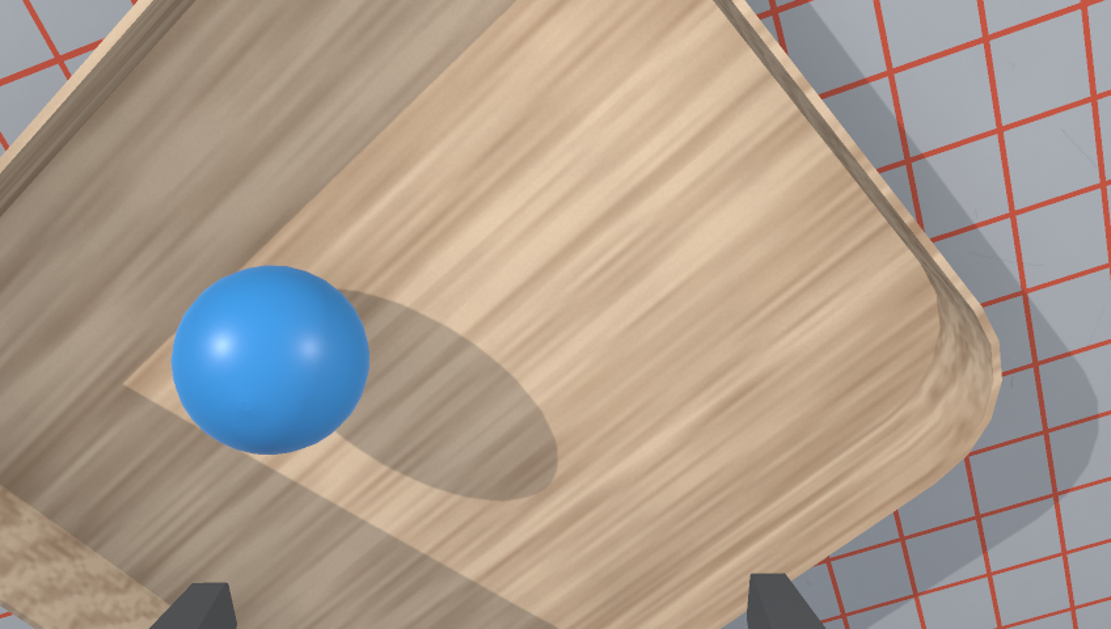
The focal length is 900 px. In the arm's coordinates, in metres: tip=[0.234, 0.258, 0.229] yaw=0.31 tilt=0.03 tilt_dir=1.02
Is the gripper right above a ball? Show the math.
Ball: pixel (270, 359)
Spot straight below the gripper: (512, 243)
Error right in the picture ≈ -0.056 m
Error up in the picture ≈ -0.011 m
Picture right, in the arm's axes = (cos(yaw), sin(yaw)) = (cos(0.31), sin(0.31)) = (0.952, 0.305)
Picture up, in the arm's axes = (-sin(yaw), cos(yaw)) = (-0.305, 0.952)
Move = error right × picture right + error up × picture up = -0.056 × (0.952, 0.305) + (-0.011) × (-0.305, 0.952) = (-0.050, -0.028) m
Target = tip + move = (0.234, 0.258) + (-0.050, -0.028) = (0.184, 0.230) m
Distance to move = √((-0.050)² + (-0.028)²) = 0.057 m
Lined up (within 0.02 m)? 0.057 ≥ 0.02, so no
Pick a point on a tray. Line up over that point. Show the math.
Tray: pixel (522, 295)
Spot straight below the gripper: (512, 243)
Error right in the picture ≈ 0.001 m
Error up in the picture ≈ -0.015 m
Picture right, in the arm's axes = (cos(yaw), sin(yaw)) = (cos(0.31), sin(0.31)) = (0.952, 0.305)
Picture up, in the arm's axes = (-sin(yaw), cos(yaw)) = (-0.305, 0.952)
Move = error right × picture right + error up × picture up = 0.001 × (0.952, 0.305) + (-0.015) × (-0.305, 0.952) = (0.006, -0.014) m
Target = tip + move = (0.234, 0.258) + (0.006, -0.014) = (0.240, 0.244) m
Distance to move = √(0.006² + (-0.014)²) = 0.015 m
Lined up before moving (within 0.02 m)? 0.015 < 0.02, so yes
